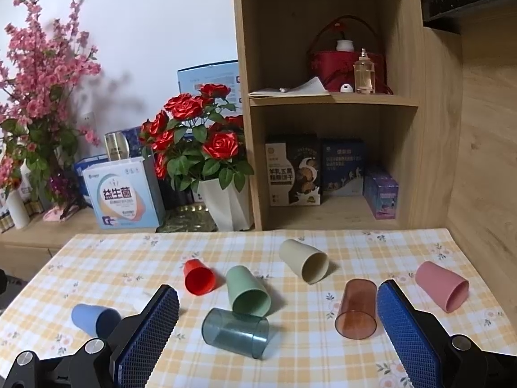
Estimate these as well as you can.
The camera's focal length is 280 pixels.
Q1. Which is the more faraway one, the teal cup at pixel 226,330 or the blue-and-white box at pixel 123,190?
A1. The blue-and-white box.

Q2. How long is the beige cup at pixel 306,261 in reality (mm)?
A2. 116 mm.

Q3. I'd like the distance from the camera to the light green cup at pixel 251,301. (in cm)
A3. 51.4 cm.

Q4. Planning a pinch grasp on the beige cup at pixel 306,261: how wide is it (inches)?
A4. 2.4 in.

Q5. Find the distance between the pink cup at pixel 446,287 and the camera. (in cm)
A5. 43.6 cm.

